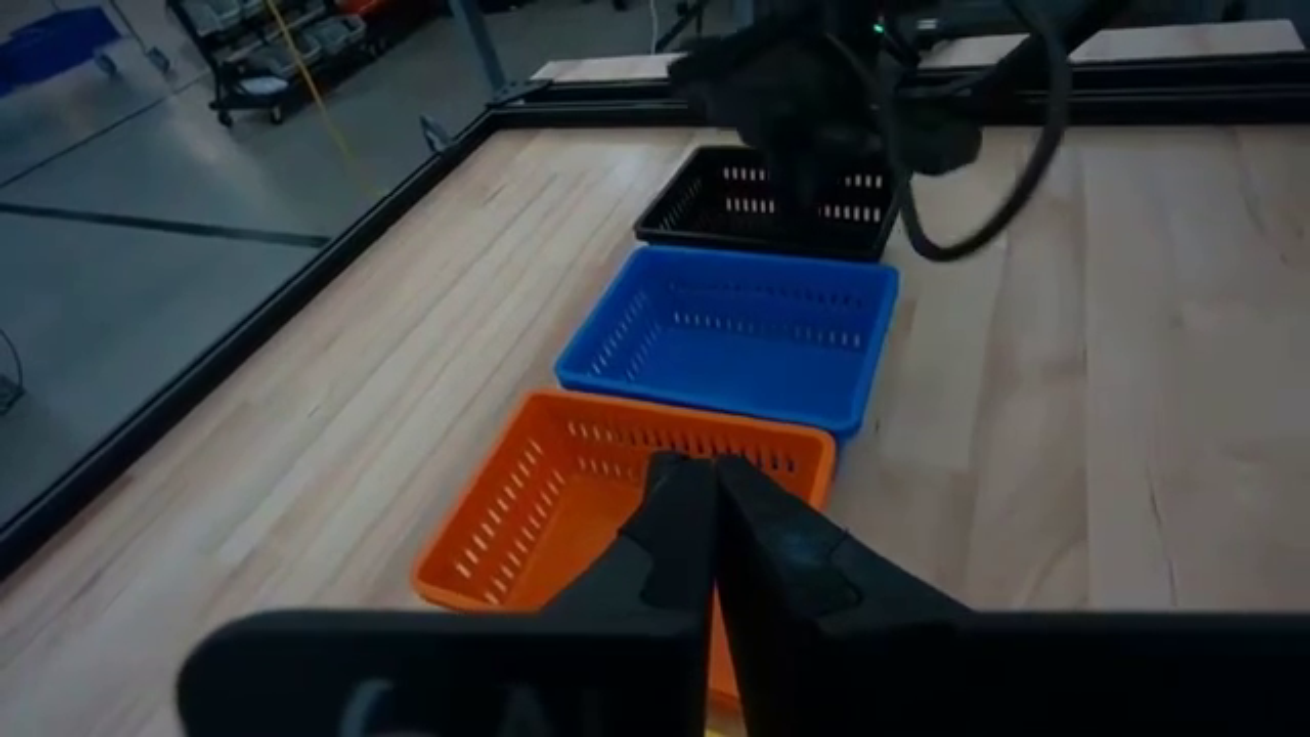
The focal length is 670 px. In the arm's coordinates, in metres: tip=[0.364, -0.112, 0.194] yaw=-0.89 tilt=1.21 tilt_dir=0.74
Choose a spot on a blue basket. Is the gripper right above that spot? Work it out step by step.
Blue basket: at (725, 330)
Where the gripper would land: below the picture
Error right in the picture ≈ 0.005 m
Error up in the picture ≈ 0.262 m
Picture right, in the arm's axes = (cos(yaw), sin(yaw)) = (cos(-0.89), sin(-0.89)) = (0.629, -0.777)
Picture up, in the arm's axes = (-sin(yaw), cos(yaw)) = (0.777, 0.629)
Move = error right × picture right + error up × picture up = 0.005 × (0.629, -0.777) + 0.262 × (0.777, 0.629) = (0.207, 0.161) m
New position = tip + move = (0.364, -0.112) + (0.207, 0.161) = (0.571, 0.049) m
Length of the move = √(0.207² + 0.161²) = 0.262 m
Lined up (within 0.02 m)? 0.262 ≥ 0.02, so no
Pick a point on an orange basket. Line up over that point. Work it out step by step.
Orange basket: at (553, 494)
Where the gripper would land: below the picture
Error right in the picture ≈ -0.093 m
Error up in the picture ≈ 0.152 m
Picture right, in the arm's axes = (cos(yaw), sin(yaw)) = (cos(-0.89), sin(-0.89)) = (0.629, -0.777)
Picture up, in the arm's axes = (-sin(yaw), cos(yaw)) = (0.777, 0.629)
Move = error right × picture right + error up × picture up = -0.093 × (0.629, -0.777) + 0.152 × (0.777, 0.629) = (0.060, 0.168) m
New position = tip + move = (0.364, -0.112) + (0.060, 0.168) = (0.424, 0.056) m
Length of the move = √(0.060² + 0.168²) = 0.178 m
Lined up to begin with (within 0.02 m)? 0.178 ≥ 0.02, so no
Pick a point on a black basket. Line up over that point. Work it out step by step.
Black basket: at (711, 211)
Where the gripper would land: below the picture
Error right in the picture ≈ 0.005 m
Error up in the picture ≈ 0.409 m
Picture right, in the arm's axes = (cos(yaw), sin(yaw)) = (cos(-0.89), sin(-0.89)) = (0.629, -0.777)
Picture up, in the arm's axes = (-sin(yaw), cos(yaw)) = (0.777, 0.629)
Move = error right × picture right + error up × picture up = 0.005 × (0.629, -0.777) + 0.409 × (0.777, 0.629) = (0.321, 0.253) m
New position = tip + move = (0.364, -0.112) + (0.321, 0.253) = (0.685, 0.141) m
Length of the move = √(0.321² + 0.253²) = 0.409 m
Lined up to begin with (within 0.02 m)? 0.409 ≥ 0.02, so no
